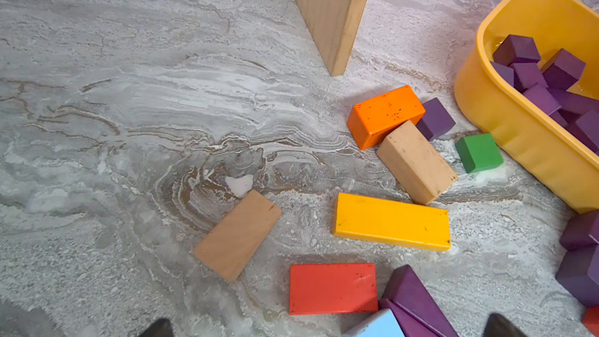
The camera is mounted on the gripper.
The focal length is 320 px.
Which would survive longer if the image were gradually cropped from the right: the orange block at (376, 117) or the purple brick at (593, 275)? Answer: the orange block
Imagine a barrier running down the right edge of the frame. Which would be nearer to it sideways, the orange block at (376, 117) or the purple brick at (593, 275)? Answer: the purple brick
